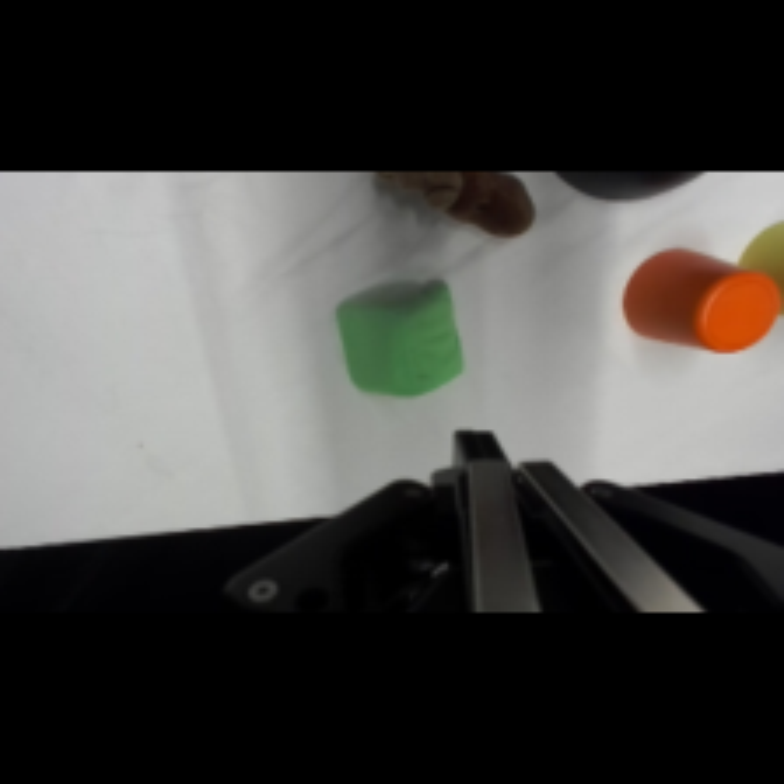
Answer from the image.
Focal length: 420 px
What gripper opening do I need for the green triangle (centimeters)?
9.5
Guess how far the green triangle is from the lens. Measure in centimeters.
32.1
